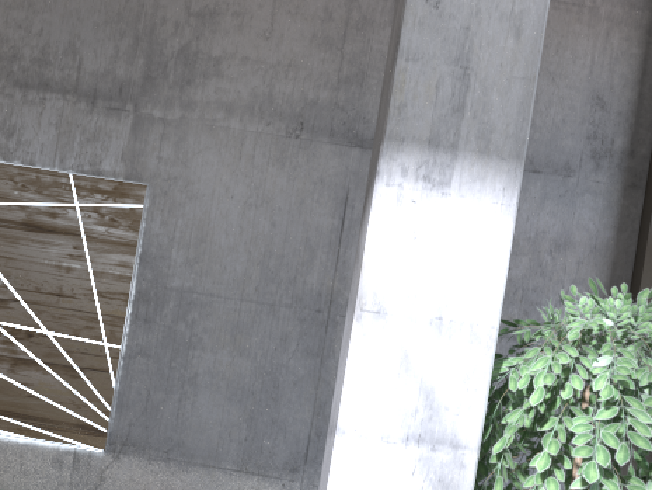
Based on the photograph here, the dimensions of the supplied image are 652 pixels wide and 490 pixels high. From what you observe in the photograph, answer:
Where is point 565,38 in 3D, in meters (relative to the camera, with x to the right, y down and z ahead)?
(1.32, -1.13, 7.21)

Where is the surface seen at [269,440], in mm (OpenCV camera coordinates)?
(-310, 1086, 6802)

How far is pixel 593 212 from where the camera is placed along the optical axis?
23.2 ft

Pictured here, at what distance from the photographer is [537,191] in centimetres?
708

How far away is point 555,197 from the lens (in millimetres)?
7078

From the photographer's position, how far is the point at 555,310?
13.0 feet

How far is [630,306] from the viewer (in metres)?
3.60

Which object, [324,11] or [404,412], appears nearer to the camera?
[404,412]

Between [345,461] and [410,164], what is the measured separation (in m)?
0.86

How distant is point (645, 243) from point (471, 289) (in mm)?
3610

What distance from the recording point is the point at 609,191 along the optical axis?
7.09 meters

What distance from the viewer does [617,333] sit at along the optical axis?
3.60m

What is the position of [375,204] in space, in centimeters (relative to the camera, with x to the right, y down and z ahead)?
(14, -11, 356)

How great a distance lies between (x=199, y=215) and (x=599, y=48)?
241cm

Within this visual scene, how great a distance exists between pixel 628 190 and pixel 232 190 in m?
2.21

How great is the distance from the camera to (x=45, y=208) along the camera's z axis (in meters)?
6.90

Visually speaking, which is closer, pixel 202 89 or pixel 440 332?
pixel 440 332

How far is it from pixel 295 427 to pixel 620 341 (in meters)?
3.45

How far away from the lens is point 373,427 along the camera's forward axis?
3463 mm

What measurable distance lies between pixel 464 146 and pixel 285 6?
3781mm

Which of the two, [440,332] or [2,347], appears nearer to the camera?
[440,332]
